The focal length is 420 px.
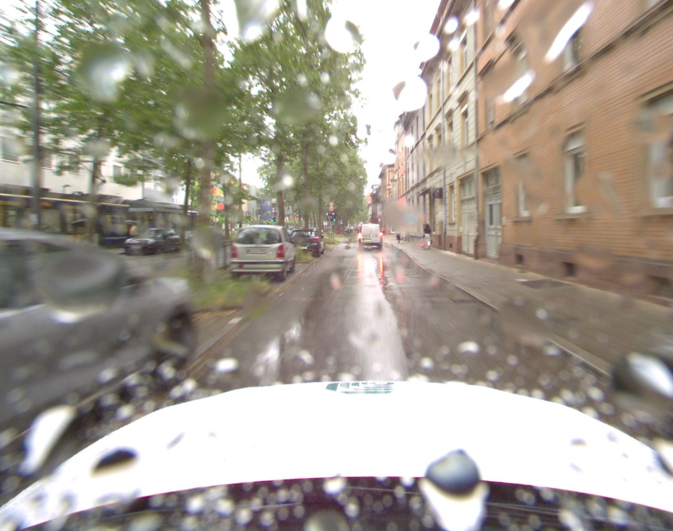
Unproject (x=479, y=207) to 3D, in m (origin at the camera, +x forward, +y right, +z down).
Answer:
(16.20, 5.77, -2.30)

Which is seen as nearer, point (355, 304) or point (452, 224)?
point (355, 304)

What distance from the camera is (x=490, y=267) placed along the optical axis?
13.5m

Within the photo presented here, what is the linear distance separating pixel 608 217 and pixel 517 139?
5132 mm

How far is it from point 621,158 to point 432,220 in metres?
20.4

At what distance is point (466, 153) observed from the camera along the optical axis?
17867 millimetres

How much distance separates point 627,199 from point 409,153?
1249 inches

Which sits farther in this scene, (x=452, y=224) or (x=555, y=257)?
(x=452, y=224)

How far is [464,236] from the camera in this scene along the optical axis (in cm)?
1977

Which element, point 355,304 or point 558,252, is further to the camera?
point 558,252

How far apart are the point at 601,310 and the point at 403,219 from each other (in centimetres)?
3901

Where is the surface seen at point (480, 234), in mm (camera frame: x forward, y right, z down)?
(16352, 5811, -1226)

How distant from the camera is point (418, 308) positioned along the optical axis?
7727mm

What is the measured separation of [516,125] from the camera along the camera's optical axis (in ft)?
39.4

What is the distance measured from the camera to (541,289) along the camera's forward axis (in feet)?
28.4

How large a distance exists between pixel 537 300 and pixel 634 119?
3.61 m

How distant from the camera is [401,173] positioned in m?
45.4

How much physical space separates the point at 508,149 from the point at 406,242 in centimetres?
2400

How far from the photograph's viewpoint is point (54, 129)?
17.0 m

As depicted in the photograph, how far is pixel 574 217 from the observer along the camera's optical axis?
910 cm

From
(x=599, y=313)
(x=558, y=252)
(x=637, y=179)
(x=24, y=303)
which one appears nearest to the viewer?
(x=24, y=303)

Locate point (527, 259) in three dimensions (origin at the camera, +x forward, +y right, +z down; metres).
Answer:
(11.64, 5.48, -0.18)

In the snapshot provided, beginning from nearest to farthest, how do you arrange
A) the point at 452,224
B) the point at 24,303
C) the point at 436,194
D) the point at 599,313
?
1. the point at 24,303
2. the point at 599,313
3. the point at 452,224
4. the point at 436,194
